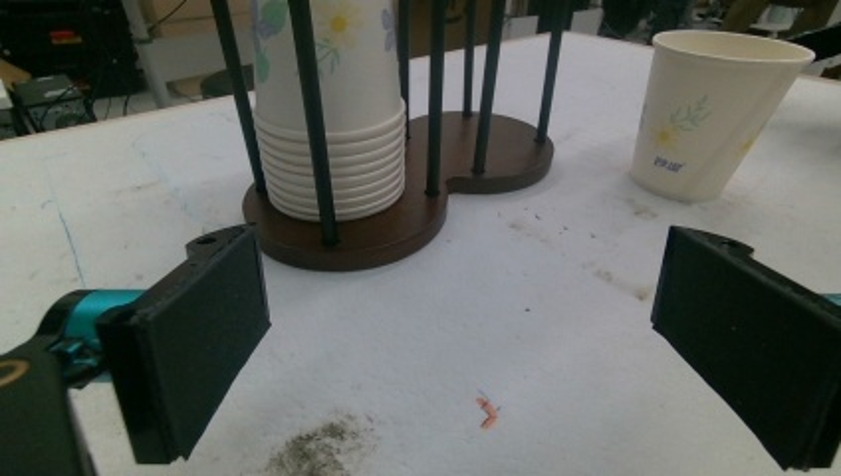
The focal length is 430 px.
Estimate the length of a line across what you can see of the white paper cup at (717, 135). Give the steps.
True size: about 9.6 cm
Edges: (707, 199), (735, 34)
Size in the image = sqrt((735 - 707)^2 + (199 - 34)^2) = 167 px
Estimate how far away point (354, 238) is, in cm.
19.8
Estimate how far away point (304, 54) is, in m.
0.144
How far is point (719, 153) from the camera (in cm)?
23.0
